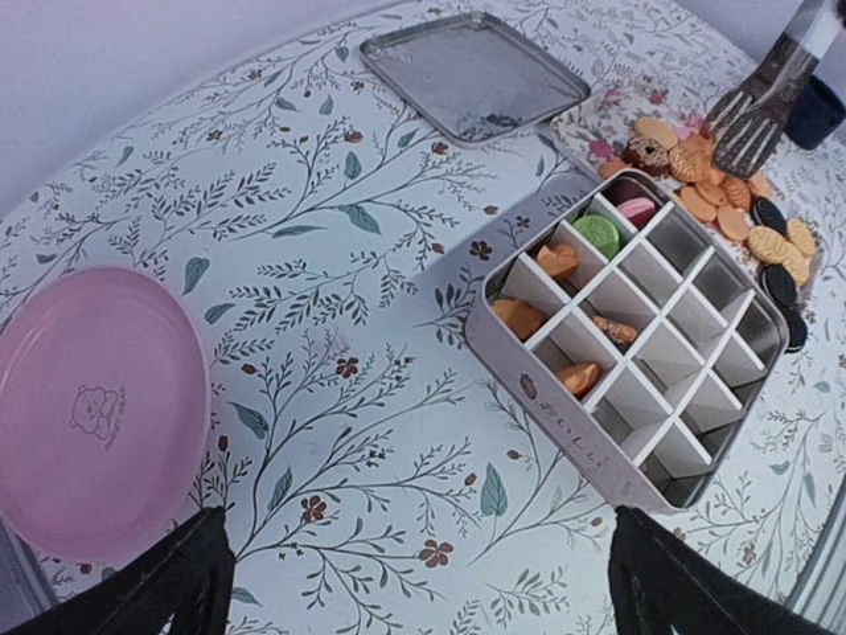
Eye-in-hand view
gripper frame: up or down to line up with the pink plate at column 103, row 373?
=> down
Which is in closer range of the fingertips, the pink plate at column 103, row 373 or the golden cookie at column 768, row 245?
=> the pink plate
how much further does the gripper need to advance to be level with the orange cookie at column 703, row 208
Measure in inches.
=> approximately 11.8 in
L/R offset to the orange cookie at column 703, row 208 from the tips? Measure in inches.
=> right: 10.4 in
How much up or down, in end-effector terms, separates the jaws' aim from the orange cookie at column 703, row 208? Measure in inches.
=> up: 0.8 in
